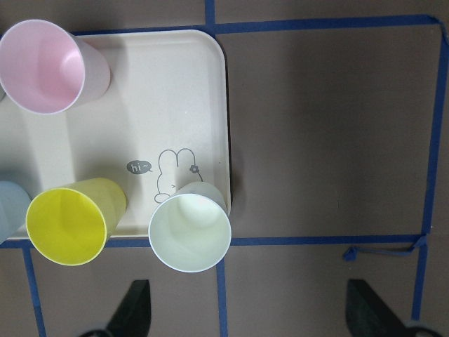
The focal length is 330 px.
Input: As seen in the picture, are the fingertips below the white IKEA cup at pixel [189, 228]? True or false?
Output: True
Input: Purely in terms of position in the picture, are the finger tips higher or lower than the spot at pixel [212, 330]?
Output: Higher
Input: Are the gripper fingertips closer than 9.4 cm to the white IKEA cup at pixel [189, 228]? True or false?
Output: False
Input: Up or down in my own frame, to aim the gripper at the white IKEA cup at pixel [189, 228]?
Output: Down
